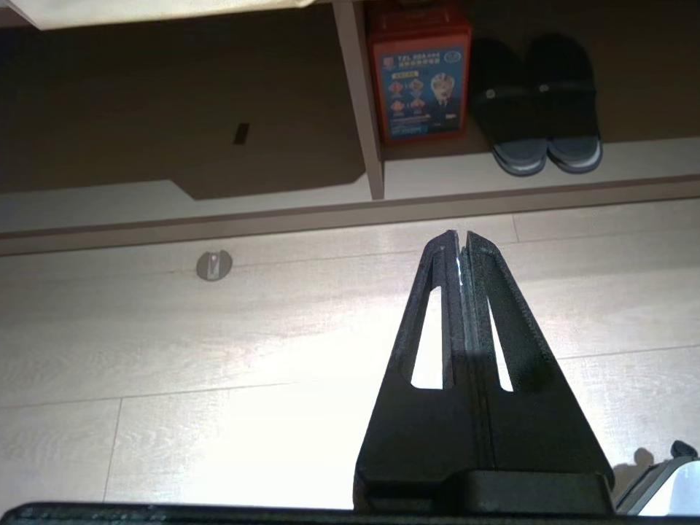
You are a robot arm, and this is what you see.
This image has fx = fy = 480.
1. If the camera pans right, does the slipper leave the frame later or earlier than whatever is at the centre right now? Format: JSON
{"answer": "later"}
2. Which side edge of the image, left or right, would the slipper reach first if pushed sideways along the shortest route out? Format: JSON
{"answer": "right"}
